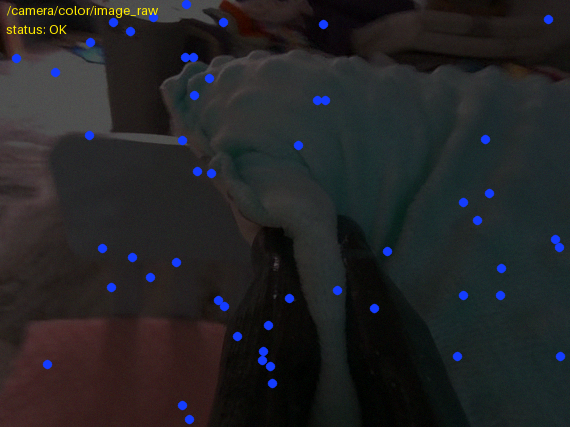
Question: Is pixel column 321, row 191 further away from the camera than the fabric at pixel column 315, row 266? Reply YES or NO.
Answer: YES.

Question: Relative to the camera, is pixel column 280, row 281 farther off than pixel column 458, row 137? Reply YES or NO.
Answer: NO.

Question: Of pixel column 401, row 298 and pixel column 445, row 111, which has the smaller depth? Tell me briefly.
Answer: Pixel column 401, row 298.

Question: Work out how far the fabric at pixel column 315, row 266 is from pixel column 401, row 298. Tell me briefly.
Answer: Estimated: 0.7 inches.

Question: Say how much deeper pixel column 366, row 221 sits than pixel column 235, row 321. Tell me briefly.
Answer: 1.6 inches.

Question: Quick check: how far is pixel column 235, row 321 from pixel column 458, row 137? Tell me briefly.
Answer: Around 3.8 inches.

